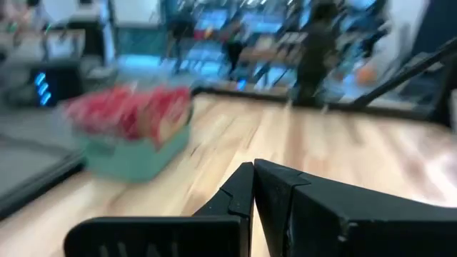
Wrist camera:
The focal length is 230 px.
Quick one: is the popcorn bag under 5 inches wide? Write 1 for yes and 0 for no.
0
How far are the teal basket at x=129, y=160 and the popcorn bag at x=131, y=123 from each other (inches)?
approx 2.2 inches
